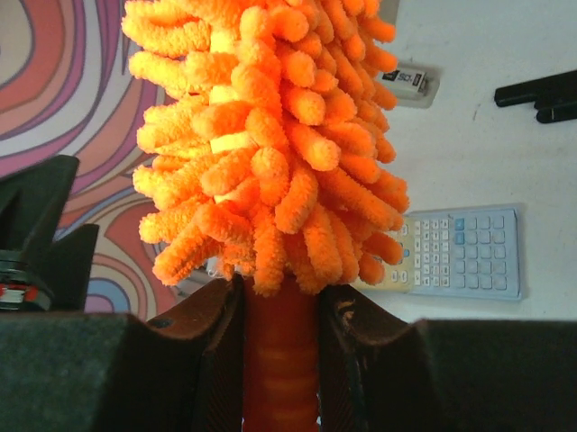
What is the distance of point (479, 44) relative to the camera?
1.192 ft

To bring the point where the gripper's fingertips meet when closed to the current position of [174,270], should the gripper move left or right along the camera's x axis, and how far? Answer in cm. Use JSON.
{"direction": "left", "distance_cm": 2.6}

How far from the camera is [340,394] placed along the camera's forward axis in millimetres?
65

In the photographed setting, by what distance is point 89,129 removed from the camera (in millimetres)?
497

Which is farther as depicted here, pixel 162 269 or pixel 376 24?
pixel 376 24

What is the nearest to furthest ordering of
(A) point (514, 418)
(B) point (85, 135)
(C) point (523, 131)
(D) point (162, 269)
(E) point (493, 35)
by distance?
(A) point (514, 418), (D) point (162, 269), (C) point (523, 131), (E) point (493, 35), (B) point (85, 135)

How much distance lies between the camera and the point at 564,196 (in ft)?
0.957

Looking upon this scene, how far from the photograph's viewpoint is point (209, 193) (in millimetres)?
87

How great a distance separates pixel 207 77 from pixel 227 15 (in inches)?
0.66

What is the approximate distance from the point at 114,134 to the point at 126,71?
97 mm

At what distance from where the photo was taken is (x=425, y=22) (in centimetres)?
40.8

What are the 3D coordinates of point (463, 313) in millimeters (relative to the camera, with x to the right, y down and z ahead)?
(160, 85, 323)

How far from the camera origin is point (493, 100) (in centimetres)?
34.3

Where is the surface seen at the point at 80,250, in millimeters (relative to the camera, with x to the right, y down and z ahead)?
(-172, 26, 295)

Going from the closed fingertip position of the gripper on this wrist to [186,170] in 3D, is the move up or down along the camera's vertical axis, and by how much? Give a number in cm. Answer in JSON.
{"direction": "up", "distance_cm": 3.0}

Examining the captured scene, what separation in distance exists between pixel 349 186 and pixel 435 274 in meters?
0.269

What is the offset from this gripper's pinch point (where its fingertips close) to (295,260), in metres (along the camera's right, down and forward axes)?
(0.004, -0.007, -0.056)

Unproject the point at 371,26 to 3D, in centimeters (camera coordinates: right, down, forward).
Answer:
(2.8, -6.4, 11.7)

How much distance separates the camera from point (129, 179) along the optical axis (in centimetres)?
54.3

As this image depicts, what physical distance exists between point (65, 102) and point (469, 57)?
1.629 ft

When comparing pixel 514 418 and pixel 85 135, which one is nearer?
pixel 514 418

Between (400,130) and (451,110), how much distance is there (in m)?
0.055

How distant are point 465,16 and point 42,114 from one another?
20.37 inches

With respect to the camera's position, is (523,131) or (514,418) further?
(523,131)

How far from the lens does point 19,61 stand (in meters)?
0.433

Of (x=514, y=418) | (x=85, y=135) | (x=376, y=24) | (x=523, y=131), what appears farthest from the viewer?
(x=85, y=135)

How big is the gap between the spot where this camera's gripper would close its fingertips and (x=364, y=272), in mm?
47
